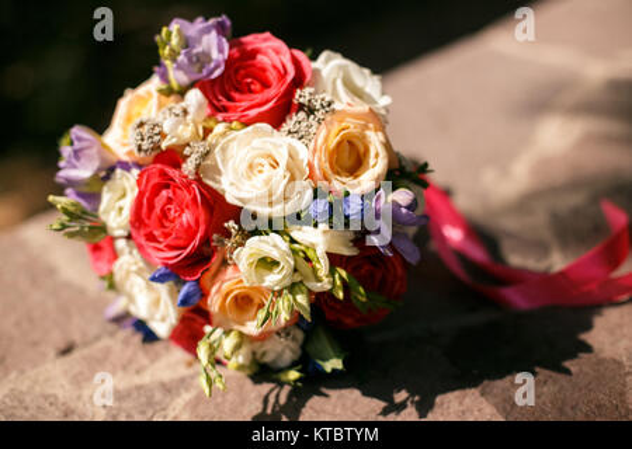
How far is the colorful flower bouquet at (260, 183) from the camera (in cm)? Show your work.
Opposite edges: (117, 102), (389, 309)
Real size ≈ 17.7 cm
Apparent size = √((389 − 117)² + (309 − 102)²) = 342 px
Focal length ≈ 1110 px
Distance from the camera = focal length × real size / apparent size = 1110 × 17.7 / 342 = 57.4 cm
